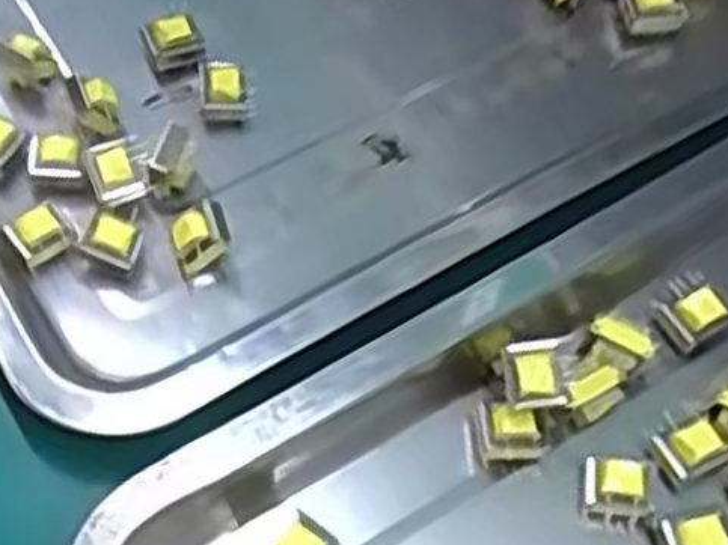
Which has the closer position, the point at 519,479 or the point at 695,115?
the point at 519,479

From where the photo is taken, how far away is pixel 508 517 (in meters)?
0.343

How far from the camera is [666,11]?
422 millimetres

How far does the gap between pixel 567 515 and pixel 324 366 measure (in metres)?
0.085

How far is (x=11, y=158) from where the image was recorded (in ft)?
1.206

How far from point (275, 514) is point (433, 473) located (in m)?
0.051

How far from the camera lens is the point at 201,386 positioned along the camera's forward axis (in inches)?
13.01

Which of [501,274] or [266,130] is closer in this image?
[501,274]

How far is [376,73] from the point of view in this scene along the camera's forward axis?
42.2cm

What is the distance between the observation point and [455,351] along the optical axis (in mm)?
356

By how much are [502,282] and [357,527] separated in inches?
3.53

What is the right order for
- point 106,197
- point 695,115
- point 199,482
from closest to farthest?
point 199,482
point 106,197
point 695,115

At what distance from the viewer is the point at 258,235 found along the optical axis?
372 mm

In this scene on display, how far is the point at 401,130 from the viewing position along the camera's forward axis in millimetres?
404

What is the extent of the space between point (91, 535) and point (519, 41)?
0.803 ft

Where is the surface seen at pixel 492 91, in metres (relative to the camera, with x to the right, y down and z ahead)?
(0.047, -0.068, 0.422)

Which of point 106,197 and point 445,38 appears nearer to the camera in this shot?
point 106,197

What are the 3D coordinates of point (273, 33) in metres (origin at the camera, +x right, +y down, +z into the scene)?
(-0.034, -0.091, 0.418)

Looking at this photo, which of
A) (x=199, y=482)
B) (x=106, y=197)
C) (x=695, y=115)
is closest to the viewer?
(x=199, y=482)

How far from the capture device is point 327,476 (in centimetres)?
34.4

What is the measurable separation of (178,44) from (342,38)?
67 mm

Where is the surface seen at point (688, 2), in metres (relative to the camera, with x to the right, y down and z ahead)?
(0.120, -0.101, 0.432)

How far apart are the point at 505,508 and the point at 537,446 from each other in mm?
21
